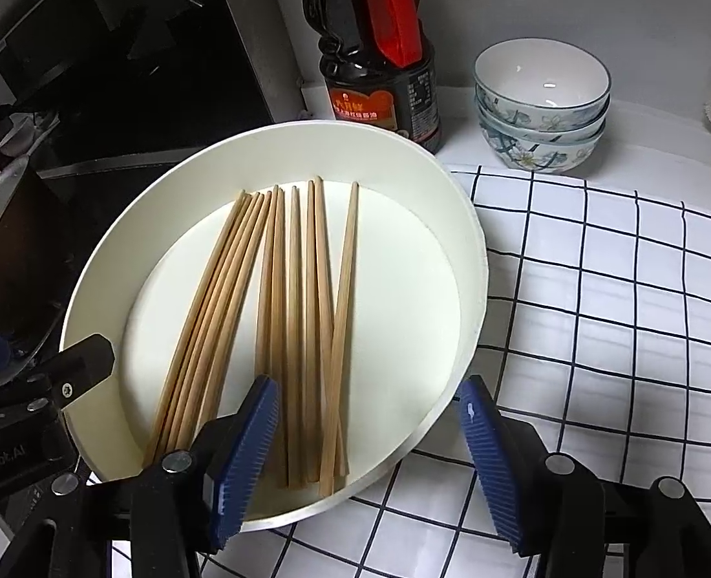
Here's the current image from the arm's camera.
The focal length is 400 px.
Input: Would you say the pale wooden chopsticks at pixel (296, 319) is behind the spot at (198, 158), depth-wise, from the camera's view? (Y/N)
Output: N
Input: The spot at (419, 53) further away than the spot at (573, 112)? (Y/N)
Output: Y
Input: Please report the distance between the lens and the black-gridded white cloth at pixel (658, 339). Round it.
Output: 22 cm
